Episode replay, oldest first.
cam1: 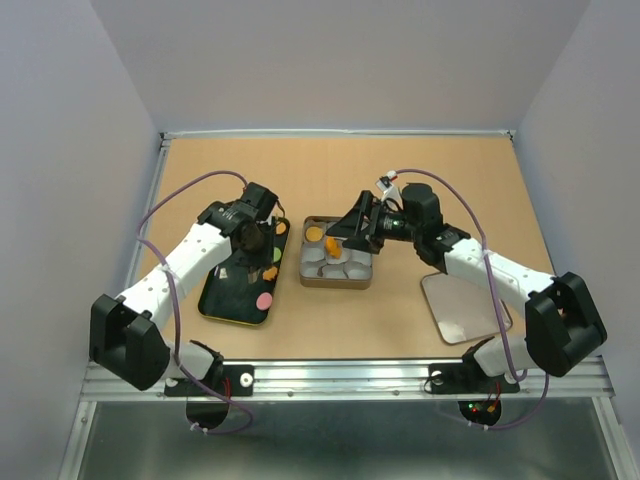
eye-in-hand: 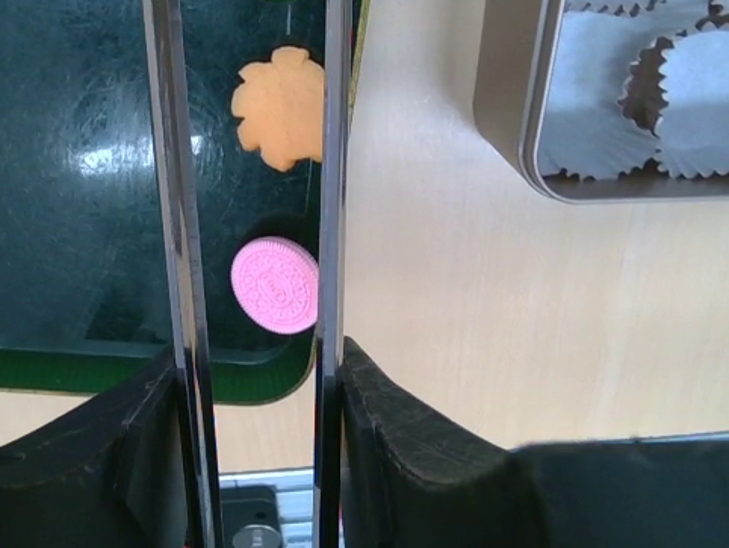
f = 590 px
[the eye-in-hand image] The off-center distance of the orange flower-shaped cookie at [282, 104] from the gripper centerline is 0.004 m to the right.
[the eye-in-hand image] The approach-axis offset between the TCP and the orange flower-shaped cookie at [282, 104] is 0.102 m.
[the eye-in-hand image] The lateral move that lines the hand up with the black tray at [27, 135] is 0.098 m to the left.
